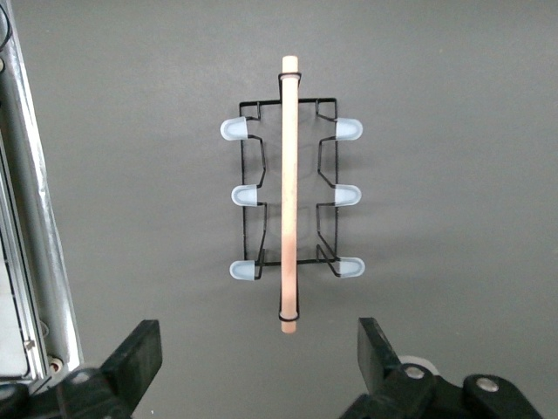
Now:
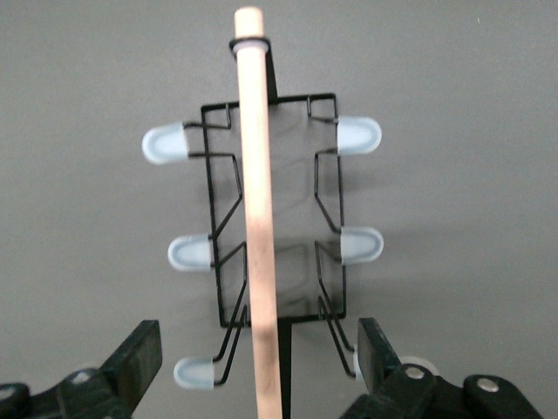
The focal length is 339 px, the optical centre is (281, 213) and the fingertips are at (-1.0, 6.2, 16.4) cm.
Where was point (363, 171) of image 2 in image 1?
[353, 155]
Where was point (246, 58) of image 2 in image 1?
[287, 86]
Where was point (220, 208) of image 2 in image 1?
[248, 177]
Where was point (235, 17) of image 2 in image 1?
[283, 61]
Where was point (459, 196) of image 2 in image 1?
[422, 178]
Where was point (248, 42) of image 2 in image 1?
[289, 75]
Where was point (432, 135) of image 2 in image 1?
[404, 132]
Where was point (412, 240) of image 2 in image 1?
[387, 207]
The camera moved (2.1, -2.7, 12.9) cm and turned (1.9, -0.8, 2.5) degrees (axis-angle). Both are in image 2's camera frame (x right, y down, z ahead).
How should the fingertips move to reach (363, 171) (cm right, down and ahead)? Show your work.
Same point in image 1: (353, 155)
Lens distortion: small
With the camera's turn undone = (353, 155) rotated by (-1.9, 0.8, -2.5) degrees = (355, 163)
Shift in x = 355 - 363 = -8 px, too small to triangulate
Depth ≈ 33.6 cm
Right of the camera = (x - centre x) * depth / focal length = (363 - 281) * 33.6 / 339 = 8.1 cm
Down from the camera = (y - centre y) * depth / focal length = (171 - 213) * 33.6 / 339 = -4.2 cm
From the fingertips = (right, down, depth) - fingertips = (8.1, -4.2, 33.6) - (-1.0, 6.2, 16.4) = (9.1, -10.4, 17.2) cm
Between the fingers? no
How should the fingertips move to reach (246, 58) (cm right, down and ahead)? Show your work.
Same point in image 1: (287, 86)
Lens distortion: small
With the camera's turn undone = (287, 86) rotated by (-1.9, 0.8, -2.5) degrees = (286, 98)
Shift in x = 286 - 246 = 40 px
Pixels from centre = 286 - 281 = 5 px
Depth = (focal length * move right - pixels from centre * move ahead) / shift = (339 * 2.1 - 5 * 12.9) / 40 = (711.9 - 64.5) / 40 = 647.4 / 40 = 16.2 cm
Right of the camera = (x - centre x) * depth / focal length = (246 - 281) * 16.2 / 339 = -1.7 cm
Down from the camera = (y - centre y) * depth / focal length = (58 - 213) * 16.2 / 339 = -7.4 cm
From the fingertips = (right, down, depth) - fingertips = (-1.7, -7.4, 16.2) - (-1.0, 6.2, 16.4) = (-0.7, -13.6, -0.2) cm
Between the fingers? no
